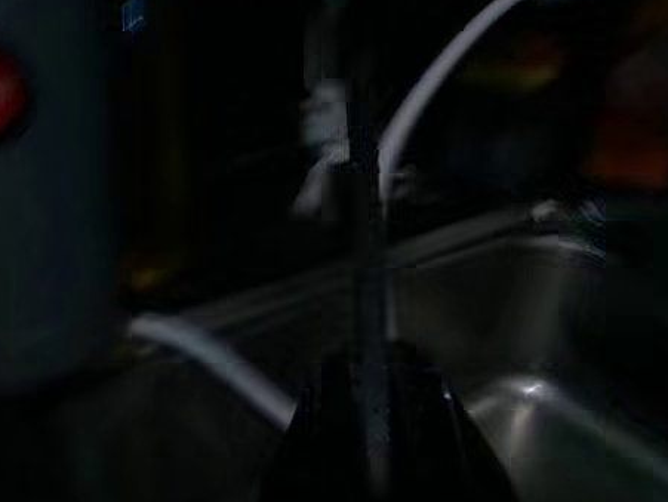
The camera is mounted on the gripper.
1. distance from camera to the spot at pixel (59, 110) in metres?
0.267 m.
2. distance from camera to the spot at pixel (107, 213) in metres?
0.317 m.
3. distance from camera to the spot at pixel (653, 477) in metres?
0.534 m.
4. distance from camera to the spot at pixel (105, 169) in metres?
0.305 m.
